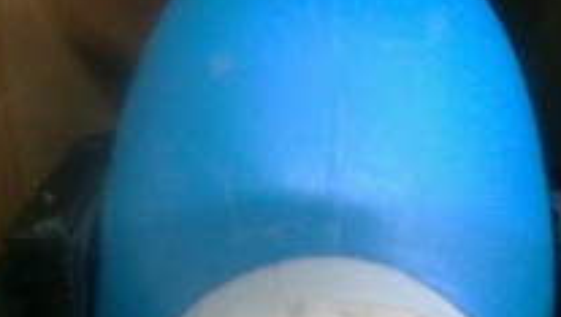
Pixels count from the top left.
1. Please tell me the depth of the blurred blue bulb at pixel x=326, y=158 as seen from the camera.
6.3 centimeters.
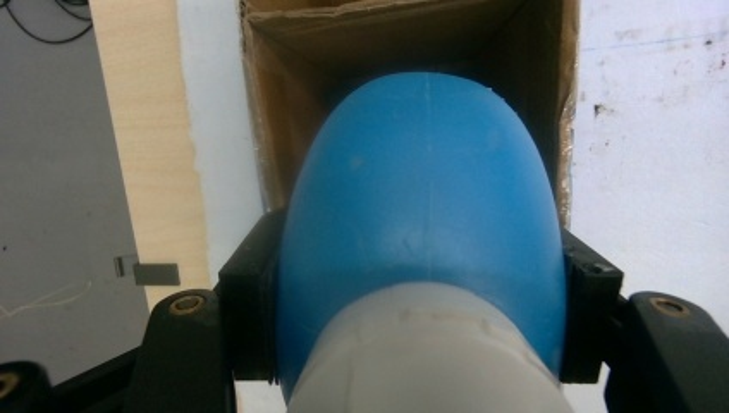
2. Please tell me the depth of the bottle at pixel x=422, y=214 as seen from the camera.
6.8 centimeters.
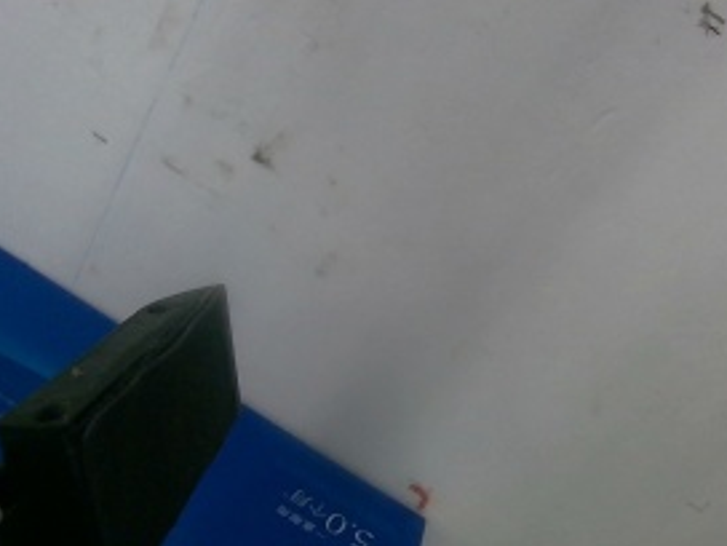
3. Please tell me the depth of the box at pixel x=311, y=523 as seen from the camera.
18.9 centimeters.
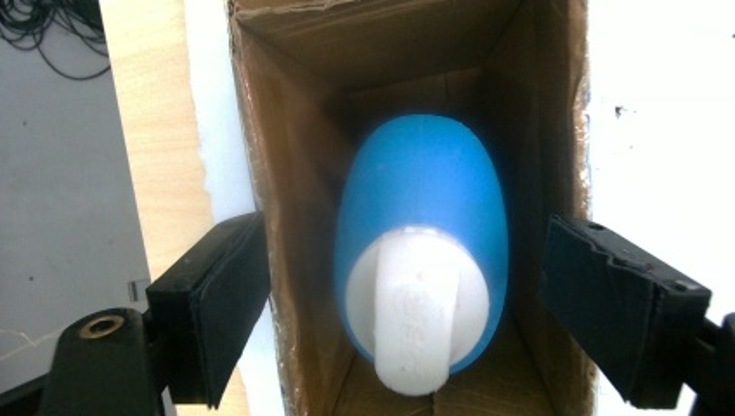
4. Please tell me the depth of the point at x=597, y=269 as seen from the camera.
7.3 centimeters.
